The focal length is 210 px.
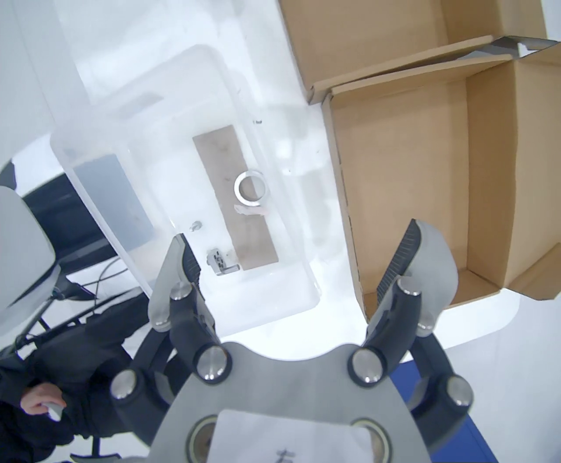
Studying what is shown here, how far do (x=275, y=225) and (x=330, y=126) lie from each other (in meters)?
0.158

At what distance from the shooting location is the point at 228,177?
30.4cm

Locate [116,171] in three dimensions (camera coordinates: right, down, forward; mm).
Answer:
(-231, -68, 270)

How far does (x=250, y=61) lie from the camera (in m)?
0.260

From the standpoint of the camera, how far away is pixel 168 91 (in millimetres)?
214

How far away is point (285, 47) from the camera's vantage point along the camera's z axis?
25.7 centimetres

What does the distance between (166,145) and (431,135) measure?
371mm

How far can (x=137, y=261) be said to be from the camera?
0.245 m

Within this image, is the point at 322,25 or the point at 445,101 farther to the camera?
the point at 445,101

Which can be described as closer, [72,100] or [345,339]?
[72,100]

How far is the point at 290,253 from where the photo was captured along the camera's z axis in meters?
0.344

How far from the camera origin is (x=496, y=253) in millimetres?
302

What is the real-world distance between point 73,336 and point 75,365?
119 millimetres

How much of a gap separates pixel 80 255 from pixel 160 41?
2.558 feet

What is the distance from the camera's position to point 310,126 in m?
0.288

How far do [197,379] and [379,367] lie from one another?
0.050 meters

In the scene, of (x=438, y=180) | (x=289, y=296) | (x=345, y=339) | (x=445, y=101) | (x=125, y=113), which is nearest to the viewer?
(x=125, y=113)

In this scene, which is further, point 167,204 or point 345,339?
point 345,339

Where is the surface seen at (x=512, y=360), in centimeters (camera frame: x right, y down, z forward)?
(144.0, 88.9, 121.9)

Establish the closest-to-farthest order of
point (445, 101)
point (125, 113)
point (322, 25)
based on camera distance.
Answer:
point (125, 113) → point (322, 25) → point (445, 101)

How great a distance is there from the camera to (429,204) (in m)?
0.322

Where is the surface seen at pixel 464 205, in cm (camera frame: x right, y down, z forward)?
(28.1, -2.6, 32.6)

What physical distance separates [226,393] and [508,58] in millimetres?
373
